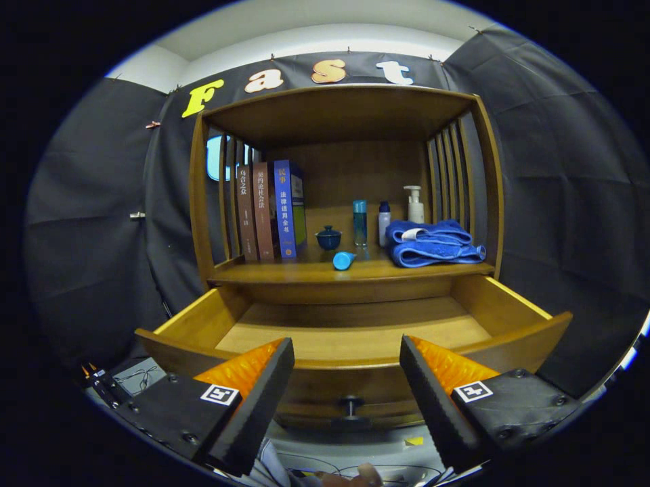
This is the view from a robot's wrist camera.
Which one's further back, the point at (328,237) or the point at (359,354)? The point at (328,237) is deeper.
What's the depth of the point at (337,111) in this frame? Somewhere near 40.1 centimeters.
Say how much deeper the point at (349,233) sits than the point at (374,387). Depth difference is 51.7 centimeters.
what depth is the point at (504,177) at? 67.2 centimeters, roughly.
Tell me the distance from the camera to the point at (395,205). The point at (395,205) sits about 63.3 centimeters away.
